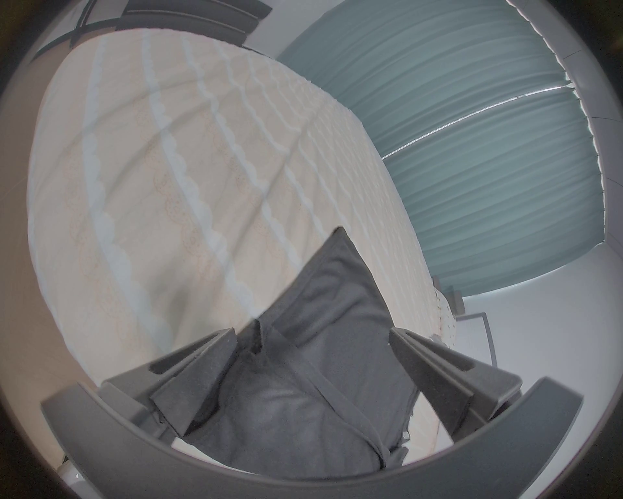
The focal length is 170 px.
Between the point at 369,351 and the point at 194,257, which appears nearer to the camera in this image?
the point at 194,257

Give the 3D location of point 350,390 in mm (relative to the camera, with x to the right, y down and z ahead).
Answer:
(56, 198, 192)

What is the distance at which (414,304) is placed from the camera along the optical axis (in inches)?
22.61

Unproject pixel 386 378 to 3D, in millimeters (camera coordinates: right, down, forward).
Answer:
(159, 270, 281)

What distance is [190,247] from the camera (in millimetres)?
116

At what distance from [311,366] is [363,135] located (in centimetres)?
107.4

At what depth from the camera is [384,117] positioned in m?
1.124

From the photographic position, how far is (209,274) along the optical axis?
0.122 m

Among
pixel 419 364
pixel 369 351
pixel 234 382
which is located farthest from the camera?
pixel 369 351

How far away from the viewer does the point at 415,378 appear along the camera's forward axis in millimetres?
62

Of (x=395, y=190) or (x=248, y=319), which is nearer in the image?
(x=248, y=319)

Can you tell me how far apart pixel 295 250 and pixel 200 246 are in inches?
4.26

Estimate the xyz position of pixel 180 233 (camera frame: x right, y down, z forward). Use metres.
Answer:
(-0.102, -0.013, 0.112)

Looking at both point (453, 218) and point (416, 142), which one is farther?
point (453, 218)

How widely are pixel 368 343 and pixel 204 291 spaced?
0.854 feet

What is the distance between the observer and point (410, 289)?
22.47 inches

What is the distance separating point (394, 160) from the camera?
1.270 m

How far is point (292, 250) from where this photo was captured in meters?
0.199

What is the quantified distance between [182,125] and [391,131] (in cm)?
158.4

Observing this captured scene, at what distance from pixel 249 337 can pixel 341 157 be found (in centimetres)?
45.7

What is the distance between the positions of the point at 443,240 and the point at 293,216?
1707 millimetres

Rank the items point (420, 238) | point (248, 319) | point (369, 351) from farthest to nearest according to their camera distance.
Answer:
point (420, 238), point (369, 351), point (248, 319)

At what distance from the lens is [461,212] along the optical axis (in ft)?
3.784
